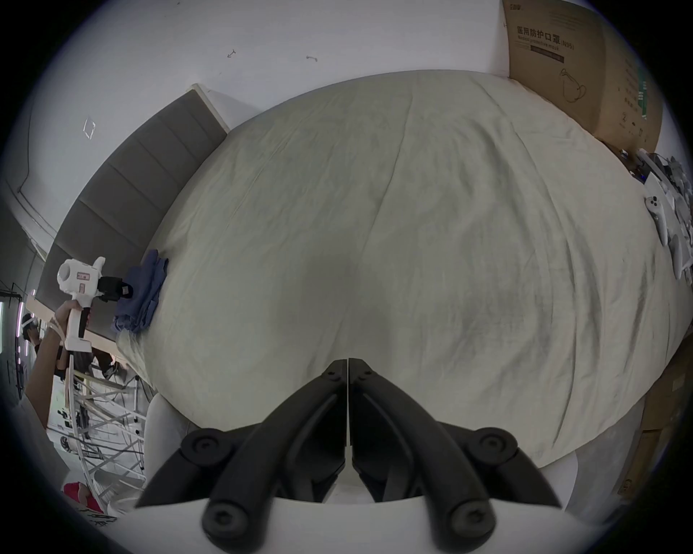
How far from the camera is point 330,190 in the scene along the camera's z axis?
0.263 metres

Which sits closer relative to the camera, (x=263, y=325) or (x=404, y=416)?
(x=404, y=416)

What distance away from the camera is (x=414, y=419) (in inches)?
2.02

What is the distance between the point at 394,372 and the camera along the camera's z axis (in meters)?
0.149

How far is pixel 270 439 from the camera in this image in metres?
0.043

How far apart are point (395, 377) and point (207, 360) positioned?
0.221 meters

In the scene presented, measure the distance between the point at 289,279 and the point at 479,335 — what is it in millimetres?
192

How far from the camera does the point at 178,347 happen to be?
0.230 m

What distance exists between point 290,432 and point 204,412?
0.235 m

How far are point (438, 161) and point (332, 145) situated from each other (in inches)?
7.68

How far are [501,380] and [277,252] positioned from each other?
0.266 metres

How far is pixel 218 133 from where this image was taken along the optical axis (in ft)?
2.469

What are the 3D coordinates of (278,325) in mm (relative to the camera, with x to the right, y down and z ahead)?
(-68, 49, 197)

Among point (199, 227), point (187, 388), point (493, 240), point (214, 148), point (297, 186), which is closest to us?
point (493, 240)

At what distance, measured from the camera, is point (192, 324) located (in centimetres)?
23.8

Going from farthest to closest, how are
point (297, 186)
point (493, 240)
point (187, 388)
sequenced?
point (297, 186), point (187, 388), point (493, 240)

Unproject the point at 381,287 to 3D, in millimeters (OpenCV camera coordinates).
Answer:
(32, 9, 184)

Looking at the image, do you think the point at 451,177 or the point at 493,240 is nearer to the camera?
the point at 493,240

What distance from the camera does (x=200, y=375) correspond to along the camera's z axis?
199 mm

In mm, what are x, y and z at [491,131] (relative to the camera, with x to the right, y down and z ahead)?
(253, -255, 238)

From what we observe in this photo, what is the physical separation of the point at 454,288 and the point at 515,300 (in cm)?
5.9

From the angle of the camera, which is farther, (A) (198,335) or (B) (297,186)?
(B) (297,186)

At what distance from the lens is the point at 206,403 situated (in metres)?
0.180
